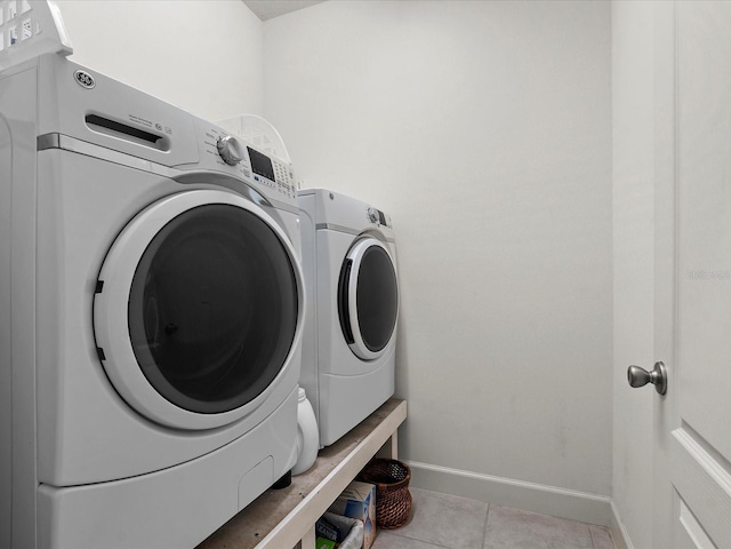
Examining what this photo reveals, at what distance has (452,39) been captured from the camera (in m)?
1.83

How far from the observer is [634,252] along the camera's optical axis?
1284mm

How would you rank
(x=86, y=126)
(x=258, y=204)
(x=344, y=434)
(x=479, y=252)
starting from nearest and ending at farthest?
(x=86, y=126), (x=258, y=204), (x=344, y=434), (x=479, y=252)

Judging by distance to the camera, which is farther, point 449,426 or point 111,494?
point 449,426

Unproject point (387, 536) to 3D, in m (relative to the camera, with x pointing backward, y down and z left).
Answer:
(-1.54, 1.03, -0.09)

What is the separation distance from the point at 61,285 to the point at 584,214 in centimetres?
174

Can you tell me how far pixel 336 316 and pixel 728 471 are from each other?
1015 millimetres

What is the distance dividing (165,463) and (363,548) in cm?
97

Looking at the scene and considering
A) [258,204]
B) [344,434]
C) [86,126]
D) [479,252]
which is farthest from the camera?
[479,252]

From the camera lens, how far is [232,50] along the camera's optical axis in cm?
200

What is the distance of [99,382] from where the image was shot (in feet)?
2.07

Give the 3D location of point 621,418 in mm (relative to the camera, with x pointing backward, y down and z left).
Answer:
(-1437, 526, -942)

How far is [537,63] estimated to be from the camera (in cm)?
169

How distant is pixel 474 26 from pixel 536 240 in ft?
3.34

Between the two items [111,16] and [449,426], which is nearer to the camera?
[111,16]

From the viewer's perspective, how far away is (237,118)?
68.6 inches

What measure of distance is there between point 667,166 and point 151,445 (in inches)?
42.8

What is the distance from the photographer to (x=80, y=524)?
0.61m

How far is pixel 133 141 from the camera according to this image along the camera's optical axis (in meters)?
0.69

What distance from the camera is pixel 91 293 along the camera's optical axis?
24.7 inches

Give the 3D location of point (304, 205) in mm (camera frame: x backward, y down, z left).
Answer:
(-1346, -238, 210)

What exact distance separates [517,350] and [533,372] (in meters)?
0.11

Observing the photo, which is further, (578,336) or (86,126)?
(578,336)
